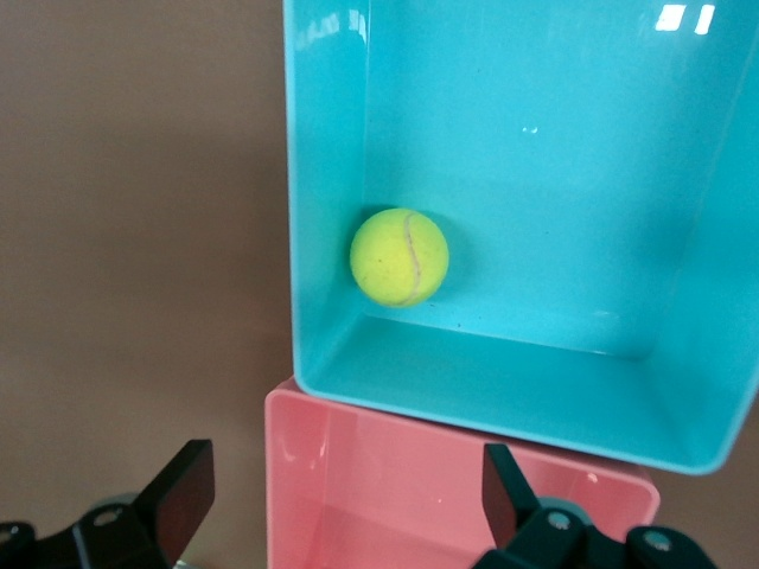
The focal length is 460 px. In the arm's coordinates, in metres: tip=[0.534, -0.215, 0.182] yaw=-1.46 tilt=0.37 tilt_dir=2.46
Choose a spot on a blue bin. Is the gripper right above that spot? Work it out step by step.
Blue bin: at (575, 139)
Going straight down, the gripper lands at: (420, 303)
Gap right in the picture ≈ 0.085 m
Gap up in the picture ≈ 0.097 m
Picture right, in the arm's axes = (cos(yaw), sin(yaw)) = (cos(-1.46), sin(-1.46)) = (0.111, -0.994)
Picture up, in the arm's axes = (-sin(yaw), cos(yaw)) = (0.994, 0.111)
Move = gap right · picture right + gap up · picture up = 0.085 · (0.111, -0.994) + 0.097 · (0.994, 0.111) = (0.106, -0.074) m
New position = tip + move = (0.534, -0.215) + (0.106, -0.074) = (0.640, -0.289) m
Length of the move = √(0.106² + (-0.074)²) = 0.129 m
Lined up (within 0.02 m)? 0.129 ≥ 0.02, so no
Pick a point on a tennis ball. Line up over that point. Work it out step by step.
Tennis ball: at (399, 248)
Going straight down, the gripper lands at: (420, 303)
Gap right in the picture ≈ -0.012 m
Gap up in the picture ≈ 0.037 m
Picture right, in the arm's axes = (cos(yaw), sin(yaw)) = (cos(-1.46), sin(-1.46)) = (0.111, -0.994)
Picture up, in the arm's axes = (-sin(yaw), cos(yaw)) = (0.994, 0.111)
Move = gap right · picture right + gap up · picture up = -0.012 · (0.111, -0.994) + 0.037 · (0.994, 0.111) = (0.035, 0.016) m
New position = tip + move = (0.534, -0.215) + (0.035, 0.016) = (0.569, -0.199) m
Length of the move = √(0.035² + 0.016²) = 0.038 m
Lined up to begin with (within 0.02 m)? 0.038 ≥ 0.02, so no
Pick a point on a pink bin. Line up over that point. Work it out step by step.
Pink bin: at (372, 491)
Going straight down, the gripper lands at: (420, 303)
Gap right in the picture ≈ -0.048 m
Gap up in the picture ≈ -0.210 m
Picture right, in the arm's axes = (cos(yaw), sin(yaw)) = (cos(-1.46), sin(-1.46)) = (0.111, -0.994)
Picture up, in the arm's axes = (-sin(yaw), cos(yaw)) = (0.994, 0.111)
Move = gap right · picture right + gap up · picture up = -0.048 · (0.111, -0.994) + (-0.210) · (0.994, 0.111) = (-0.214, 0.024) m
New position = tip + move = (0.534, -0.215) + (-0.214, 0.024) = (0.320, -0.191) m
Length of the move = √((-0.214)² + 0.024²) = 0.215 m
Lined up to begin with (within 0.02 m)? 0.215 ≥ 0.02, so no
